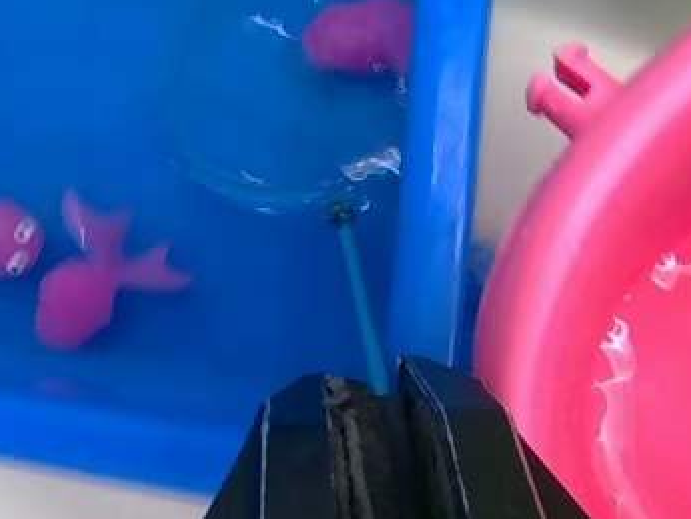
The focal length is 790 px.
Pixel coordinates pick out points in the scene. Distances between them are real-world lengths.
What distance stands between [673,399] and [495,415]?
86 mm

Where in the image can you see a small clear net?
(283, 113)

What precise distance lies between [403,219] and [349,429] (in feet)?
0.137

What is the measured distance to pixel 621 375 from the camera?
0.146 metres

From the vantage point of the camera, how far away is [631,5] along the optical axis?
174 mm

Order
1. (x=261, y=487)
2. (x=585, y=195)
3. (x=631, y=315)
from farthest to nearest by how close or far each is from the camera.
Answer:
(x=631, y=315) → (x=585, y=195) → (x=261, y=487)

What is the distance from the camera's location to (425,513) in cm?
6.7

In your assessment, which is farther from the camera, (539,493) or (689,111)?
(689,111)

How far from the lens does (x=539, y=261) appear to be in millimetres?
98

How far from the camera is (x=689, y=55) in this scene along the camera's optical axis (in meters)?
0.101

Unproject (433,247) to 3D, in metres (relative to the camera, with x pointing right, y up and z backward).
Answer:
(0.012, 0.001, -0.108)

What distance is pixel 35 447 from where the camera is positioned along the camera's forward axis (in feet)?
0.356

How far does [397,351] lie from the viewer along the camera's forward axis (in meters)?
0.106

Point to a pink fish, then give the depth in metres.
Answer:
(357, 37), 0.176 metres

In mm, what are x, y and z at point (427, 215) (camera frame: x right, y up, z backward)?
(11, 6, -108)

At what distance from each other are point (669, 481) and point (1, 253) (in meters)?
0.155

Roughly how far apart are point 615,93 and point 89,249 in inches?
4.99

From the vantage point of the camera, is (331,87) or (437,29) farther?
(331,87)

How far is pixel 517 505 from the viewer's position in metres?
0.063
